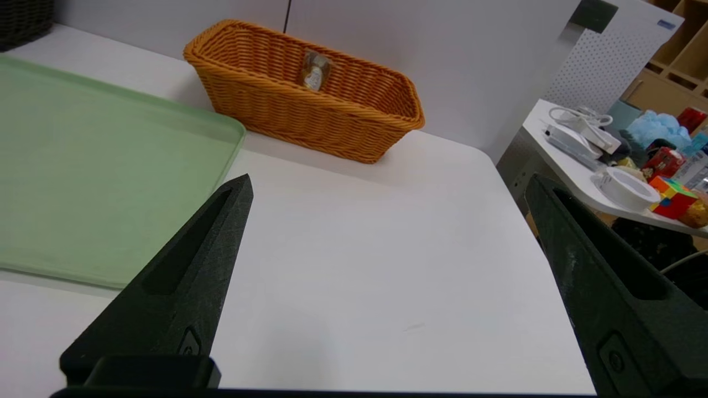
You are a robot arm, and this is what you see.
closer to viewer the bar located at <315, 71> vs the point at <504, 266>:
The point at <504, 266>.
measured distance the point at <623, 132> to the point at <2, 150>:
1211 mm.
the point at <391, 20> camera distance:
540 mm.
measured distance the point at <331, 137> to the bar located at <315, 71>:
115 mm.
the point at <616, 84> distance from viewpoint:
1240 mm.
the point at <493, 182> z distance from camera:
580 mm.
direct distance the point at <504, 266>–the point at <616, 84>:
1205 mm.
